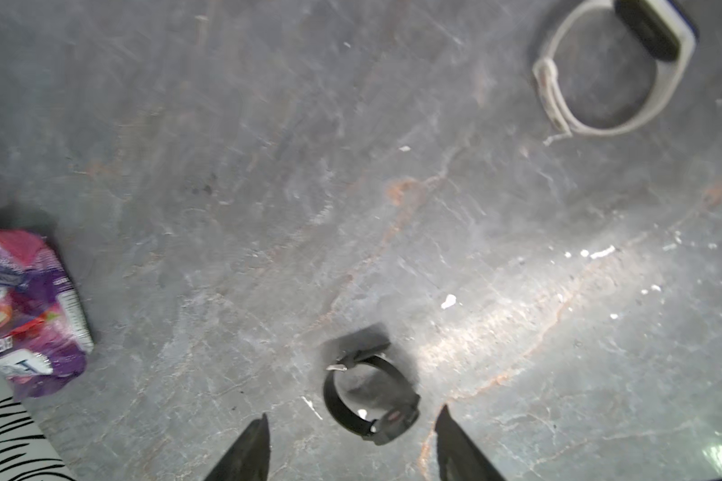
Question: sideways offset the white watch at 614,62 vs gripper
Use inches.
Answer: 5.9 inches right

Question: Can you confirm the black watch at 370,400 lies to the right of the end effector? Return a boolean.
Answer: True

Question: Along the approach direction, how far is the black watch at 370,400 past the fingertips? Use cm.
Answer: 11.2 centimeters

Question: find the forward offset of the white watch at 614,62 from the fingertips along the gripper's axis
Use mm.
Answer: 138 millimeters

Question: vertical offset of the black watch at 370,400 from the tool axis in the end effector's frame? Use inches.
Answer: 4.8 inches down

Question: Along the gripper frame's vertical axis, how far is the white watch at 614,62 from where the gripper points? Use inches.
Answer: 4.1 inches up

